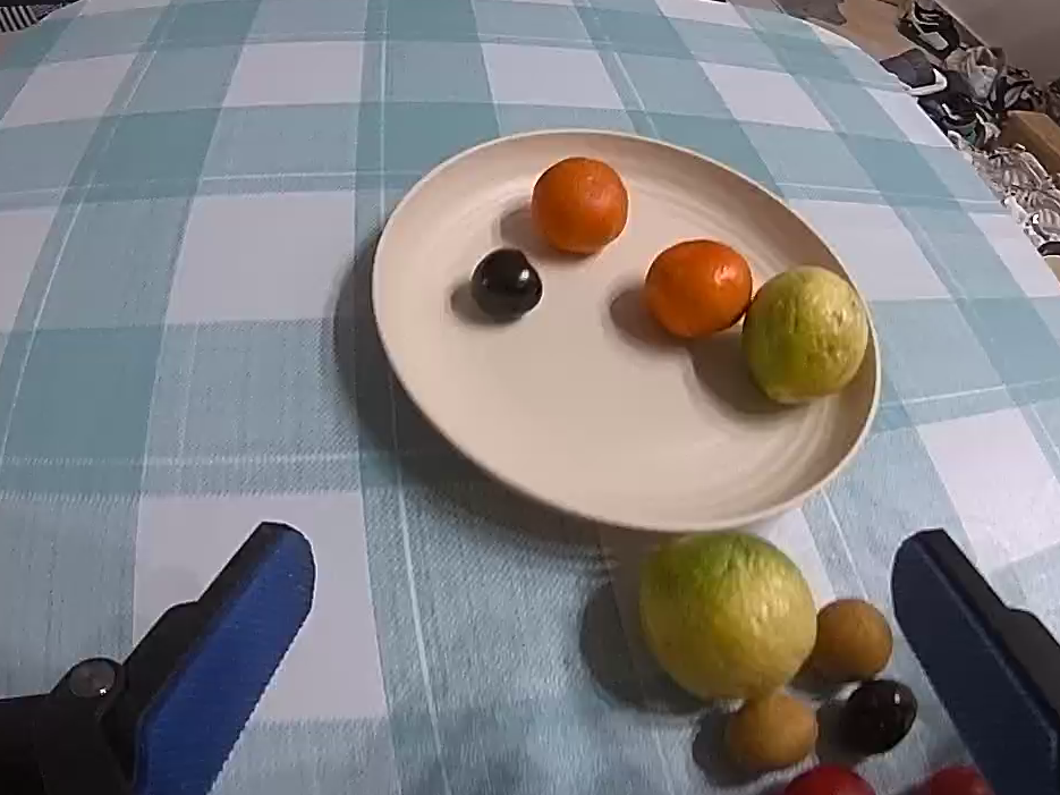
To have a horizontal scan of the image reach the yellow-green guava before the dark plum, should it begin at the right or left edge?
right

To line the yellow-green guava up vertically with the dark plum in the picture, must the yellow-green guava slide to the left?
yes

